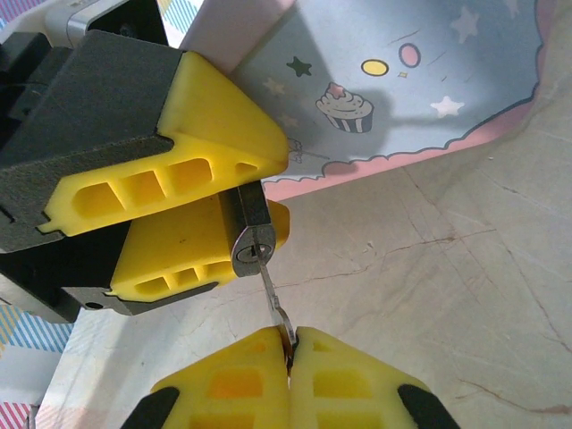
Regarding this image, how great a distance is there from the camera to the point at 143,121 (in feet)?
0.251

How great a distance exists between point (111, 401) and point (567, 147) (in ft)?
1.208

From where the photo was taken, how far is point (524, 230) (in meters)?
0.103

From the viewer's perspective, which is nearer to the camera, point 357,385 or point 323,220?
point 357,385

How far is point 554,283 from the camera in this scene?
0.303 feet

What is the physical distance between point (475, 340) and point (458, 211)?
0.044 meters

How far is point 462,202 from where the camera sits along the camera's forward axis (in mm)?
122

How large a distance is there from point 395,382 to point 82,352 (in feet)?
1.700

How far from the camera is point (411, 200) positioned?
14.0 centimetres

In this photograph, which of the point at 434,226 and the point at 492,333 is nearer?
the point at 492,333

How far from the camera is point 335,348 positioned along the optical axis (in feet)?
0.258

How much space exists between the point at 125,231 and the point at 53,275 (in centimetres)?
2.6

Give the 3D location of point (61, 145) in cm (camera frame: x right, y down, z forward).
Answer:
(-4.7, -1.5, 7.4)

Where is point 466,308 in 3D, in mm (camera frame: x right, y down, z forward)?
(57, 29, 107)

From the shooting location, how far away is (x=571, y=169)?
0.100 meters

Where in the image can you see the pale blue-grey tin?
[403,89]

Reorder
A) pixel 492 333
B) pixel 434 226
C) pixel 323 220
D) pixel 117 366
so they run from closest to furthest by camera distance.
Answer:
pixel 492 333 < pixel 434 226 < pixel 323 220 < pixel 117 366

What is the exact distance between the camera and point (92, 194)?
8.6 cm
